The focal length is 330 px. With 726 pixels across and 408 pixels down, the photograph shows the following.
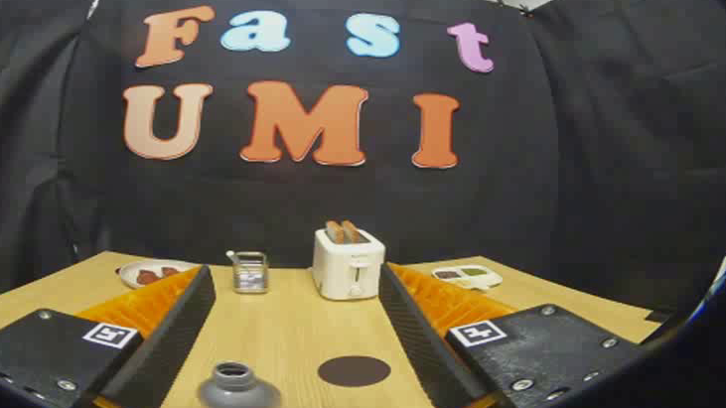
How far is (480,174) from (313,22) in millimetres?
799

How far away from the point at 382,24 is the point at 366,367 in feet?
3.614

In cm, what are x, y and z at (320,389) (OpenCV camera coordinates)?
(-3.8, 30.0, 38.1)

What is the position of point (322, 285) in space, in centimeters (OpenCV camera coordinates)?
(-8.2, 20.8, 69.8)

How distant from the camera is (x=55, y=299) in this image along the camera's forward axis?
0.413 meters

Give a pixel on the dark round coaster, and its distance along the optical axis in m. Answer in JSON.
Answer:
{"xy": [353, 370], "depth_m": 0.436}

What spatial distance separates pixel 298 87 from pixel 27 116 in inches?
37.36

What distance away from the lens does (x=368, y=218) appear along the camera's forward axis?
1000 millimetres

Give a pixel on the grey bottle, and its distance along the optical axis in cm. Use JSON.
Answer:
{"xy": [239, 398], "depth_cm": 28.3}

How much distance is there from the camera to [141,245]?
883 millimetres

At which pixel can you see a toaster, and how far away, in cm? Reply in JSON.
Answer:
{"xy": [348, 262], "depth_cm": 67.3}

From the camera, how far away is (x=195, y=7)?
2.654ft

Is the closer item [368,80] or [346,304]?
[346,304]

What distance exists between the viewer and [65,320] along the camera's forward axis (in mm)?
59

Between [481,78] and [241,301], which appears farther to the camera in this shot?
[481,78]

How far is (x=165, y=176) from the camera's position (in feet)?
2.854

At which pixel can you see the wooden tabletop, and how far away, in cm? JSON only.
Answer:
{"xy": [280, 328], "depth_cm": 56.1}

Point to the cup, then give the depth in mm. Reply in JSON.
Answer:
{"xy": [249, 272], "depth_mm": 692}

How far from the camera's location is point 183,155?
0.873m

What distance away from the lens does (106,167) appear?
827 millimetres

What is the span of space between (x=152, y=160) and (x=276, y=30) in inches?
25.13
